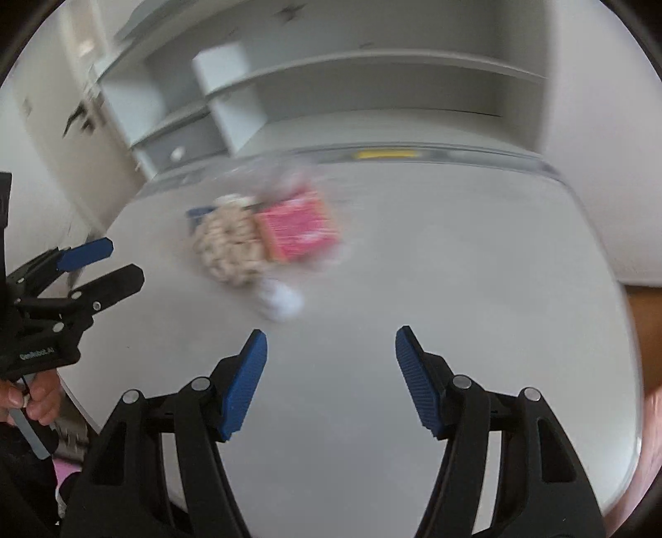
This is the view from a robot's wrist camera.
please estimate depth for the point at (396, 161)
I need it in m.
About 0.260 m from the camera.
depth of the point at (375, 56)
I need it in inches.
Roughly 8.7 in from the viewpoint.
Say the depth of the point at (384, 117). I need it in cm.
34.8 cm.
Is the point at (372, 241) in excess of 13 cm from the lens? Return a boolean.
True
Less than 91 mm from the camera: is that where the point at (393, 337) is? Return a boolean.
False
